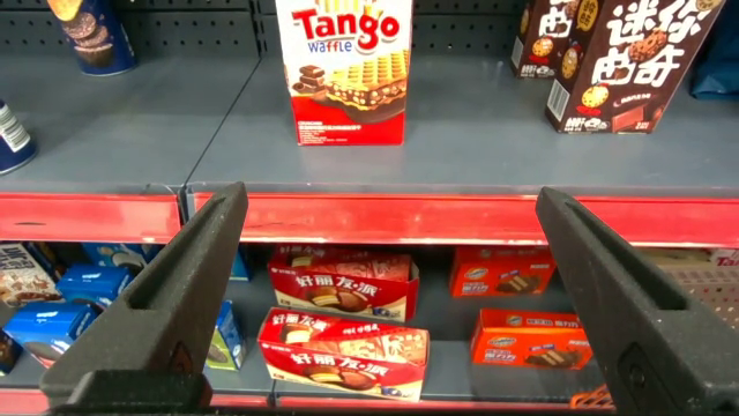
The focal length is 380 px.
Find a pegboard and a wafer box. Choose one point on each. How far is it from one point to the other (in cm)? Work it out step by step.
Pegboard: pixel (453, 35), depth ≈ 46.6 cm
Wafer box: pixel (360, 357), depth ≈ 46.3 cm
Difference across the image ≈ 41.5 cm
Depth difference = 46.6 − 46.3 = 0.3 cm
Total distance = √(difference across the image² + depth difference²) = √(41.5² + 0.3²) = 41.5 cm
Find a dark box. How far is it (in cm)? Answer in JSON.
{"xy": [637, 38], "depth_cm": 27.3}
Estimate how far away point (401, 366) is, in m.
0.463
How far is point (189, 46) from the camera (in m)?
0.476
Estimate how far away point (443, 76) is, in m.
0.424
